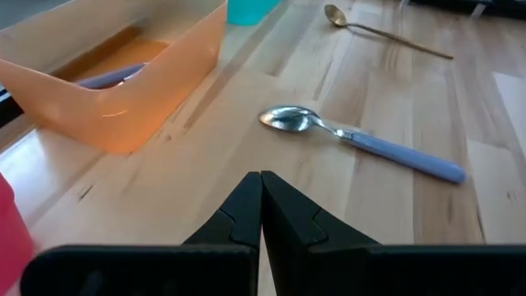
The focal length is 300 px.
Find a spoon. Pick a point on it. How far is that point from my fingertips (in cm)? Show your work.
Where the fingertips would meet: at (263, 186), depth ≈ 11.0 cm
Spoon: at (289, 118), depth ≈ 26.0 cm
Forward = object depth - fingertip depth = 26.0 - 11.0 = 15.0 cm
Right of the fingertips ≈ 3.7 cm
Down from the fingertips ≈ -3.3 cm
Distance = √(forward² + right² + down²) = √(15.0² + 3.7² + (-3.3)²) = 15.8 cm
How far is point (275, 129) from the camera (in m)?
0.256
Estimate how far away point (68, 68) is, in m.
0.285
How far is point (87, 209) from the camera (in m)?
0.192
